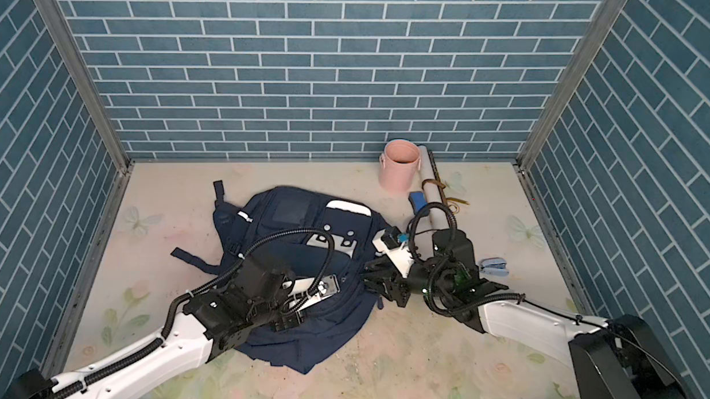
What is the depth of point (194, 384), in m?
0.839
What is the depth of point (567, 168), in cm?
107.8
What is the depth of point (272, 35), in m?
0.970
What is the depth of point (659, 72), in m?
0.807
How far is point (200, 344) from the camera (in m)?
0.539
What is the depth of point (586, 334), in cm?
47.7
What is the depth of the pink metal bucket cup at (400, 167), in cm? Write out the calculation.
Opposite edges: (379, 167), (421, 167)
Actual size ~ 11.1 cm
Apparent size = 421 - 379 = 42 px
Focal length ~ 420 px
Distance from the camera = focal length * actual size / apparent size = 420 * 11.1 / 42 = 111.0 cm
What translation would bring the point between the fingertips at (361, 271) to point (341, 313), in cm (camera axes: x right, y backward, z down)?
-4.4, 3.3, 7.5
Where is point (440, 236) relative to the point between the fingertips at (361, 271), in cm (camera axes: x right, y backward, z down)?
12.0, 12.9, -8.3
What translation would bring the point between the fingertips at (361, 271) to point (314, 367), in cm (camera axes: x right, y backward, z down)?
-9.6, 0.6, 19.2
